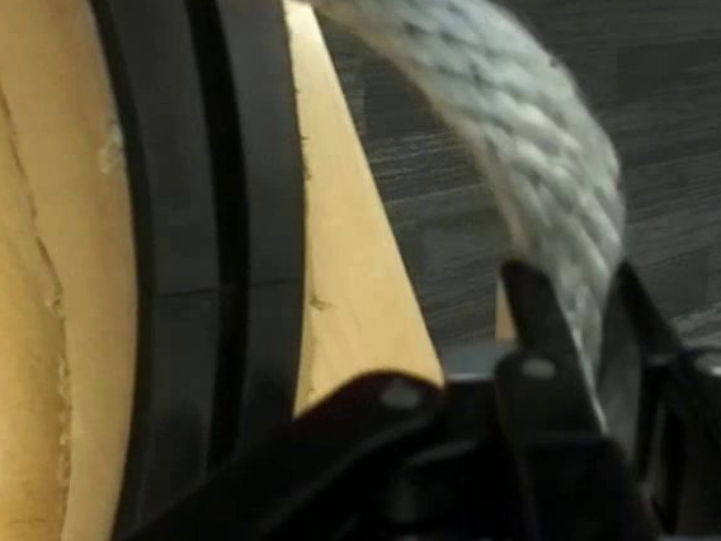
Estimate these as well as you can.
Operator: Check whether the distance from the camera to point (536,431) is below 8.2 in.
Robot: Yes.
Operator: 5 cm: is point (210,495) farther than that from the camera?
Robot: Yes.
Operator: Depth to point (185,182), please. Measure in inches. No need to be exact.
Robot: It's roughly 14 in from the lens.
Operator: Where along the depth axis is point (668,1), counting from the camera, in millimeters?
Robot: Estimated at 1767 mm.
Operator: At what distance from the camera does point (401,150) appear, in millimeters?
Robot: 1538 mm from the camera.
